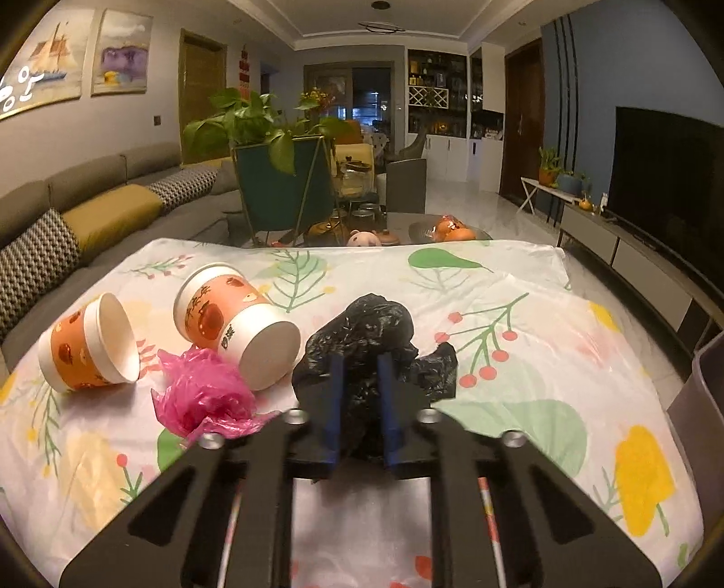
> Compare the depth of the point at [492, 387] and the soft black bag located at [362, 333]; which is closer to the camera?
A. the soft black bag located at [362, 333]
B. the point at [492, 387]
A.
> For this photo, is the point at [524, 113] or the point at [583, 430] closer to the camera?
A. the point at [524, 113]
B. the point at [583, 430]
B.
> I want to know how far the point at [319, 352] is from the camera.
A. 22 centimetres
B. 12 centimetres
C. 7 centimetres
B.
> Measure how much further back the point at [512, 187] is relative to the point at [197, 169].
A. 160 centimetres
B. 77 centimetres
A.
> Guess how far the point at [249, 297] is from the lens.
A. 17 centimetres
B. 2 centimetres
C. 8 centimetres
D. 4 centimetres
A.
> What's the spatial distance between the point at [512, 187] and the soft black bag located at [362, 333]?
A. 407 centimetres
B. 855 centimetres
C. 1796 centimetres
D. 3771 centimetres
A.
